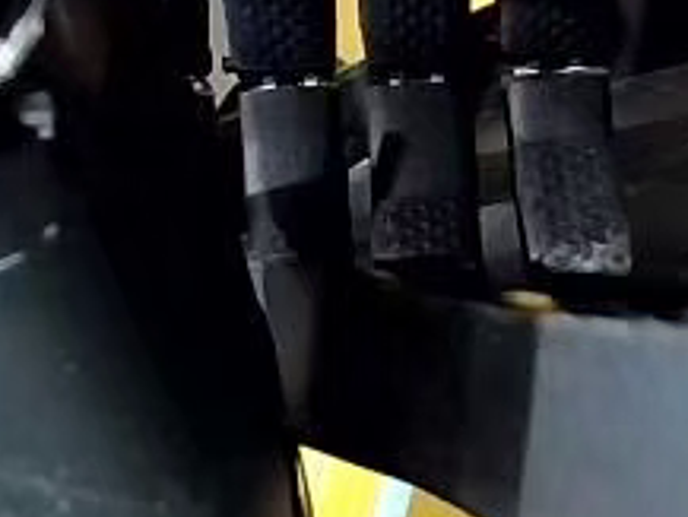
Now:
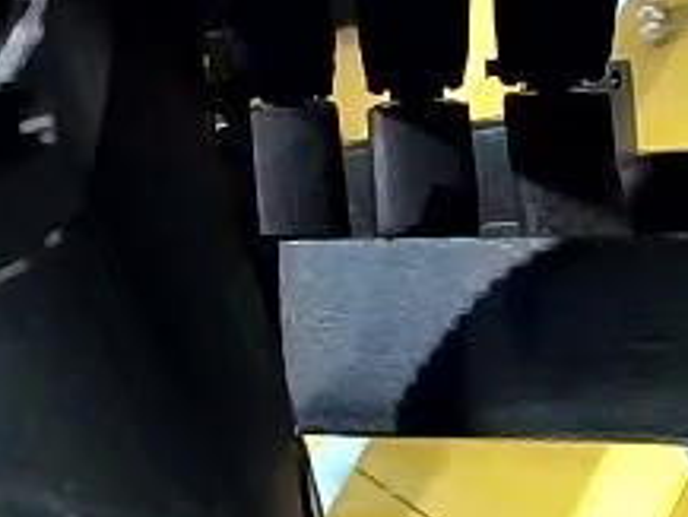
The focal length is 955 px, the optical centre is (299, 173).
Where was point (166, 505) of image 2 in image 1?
on the gripper
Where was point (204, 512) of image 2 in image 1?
on the gripper
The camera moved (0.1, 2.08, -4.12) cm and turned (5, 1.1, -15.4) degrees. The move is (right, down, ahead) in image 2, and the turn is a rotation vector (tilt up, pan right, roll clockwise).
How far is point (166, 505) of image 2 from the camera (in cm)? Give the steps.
In image 1: it moves with the camera, so can't triangulate
Estimated depth ≈ 7.6 cm
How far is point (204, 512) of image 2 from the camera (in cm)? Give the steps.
In image 1: it moves with the camera, so can't triangulate
Estimated depth ≈ 7.8 cm
